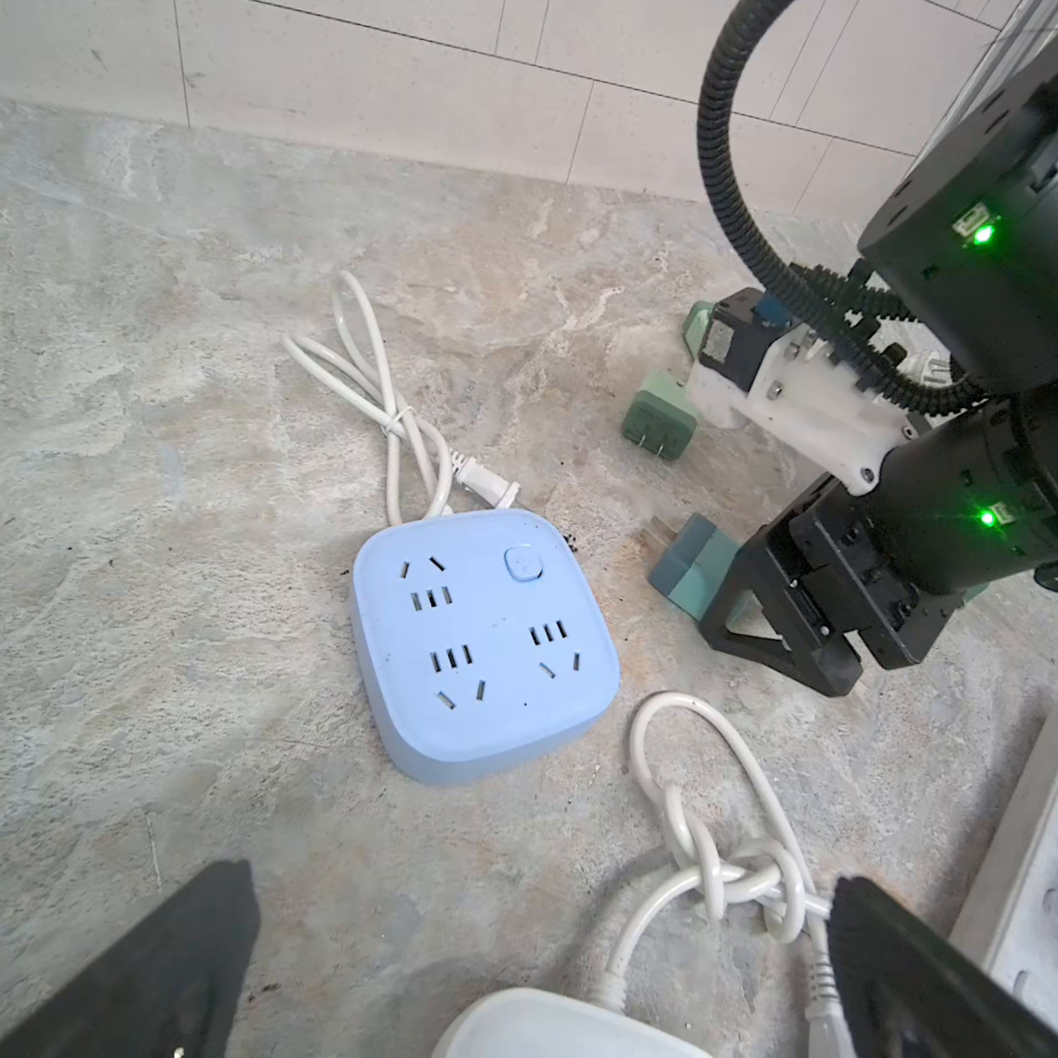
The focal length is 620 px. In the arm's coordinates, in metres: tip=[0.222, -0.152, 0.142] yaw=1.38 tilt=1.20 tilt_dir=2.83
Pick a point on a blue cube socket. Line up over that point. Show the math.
Blue cube socket: at (477, 622)
Where the gripper would land: (410, 1012)
Gap right in the picture: about 0.008 m
Gap up in the picture: about 0.114 m
Picture right, in the arm's axes = (cos(yaw), sin(yaw)) = (cos(1.38), sin(1.38)) = (0.190, 0.982)
Picture up, in the arm's axes = (-sin(yaw), cos(yaw)) = (-0.982, 0.190)
Move = gap right * picture right + gap up * picture up = 0.008 * (0.190, 0.982) + 0.114 * (-0.982, 0.190) = (-0.110, 0.030) m
Target = tip + move = (0.222, -0.152) + (-0.110, 0.030) = (0.112, -0.122) m
Length of the move = sqrt((-0.110)^2 + 0.030^2) = 0.114 m
Lined up to begin with (within 0.02 m)? 0.114 >= 0.02, so no
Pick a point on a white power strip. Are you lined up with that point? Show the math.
White power strip: at (1035, 901)
Where the gripper would land: (410, 1012)
Gap right in the picture: about 0.242 m
Gap up in the picture: about 0.034 m
Picture right, in the arm's axes = (cos(yaw), sin(yaw)) = (cos(1.38), sin(1.38)) = (0.190, 0.982)
Picture up, in the arm's axes = (-sin(yaw), cos(yaw)) = (-0.982, 0.190)
Move = gap right * picture right + gap up * picture up = 0.242 * (0.190, 0.982) + 0.034 * (-0.982, 0.190) = (0.013, 0.244) m
Target = tip + move = (0.222, -0.152) + (0.013, 0.244) = (0.235, 0.092) m
Length of the move = sqrt(0.013^2 + 0.244^2) = 0.244 m
Lined up (within 0.02 m)? 0.244 >= 0.02, so no
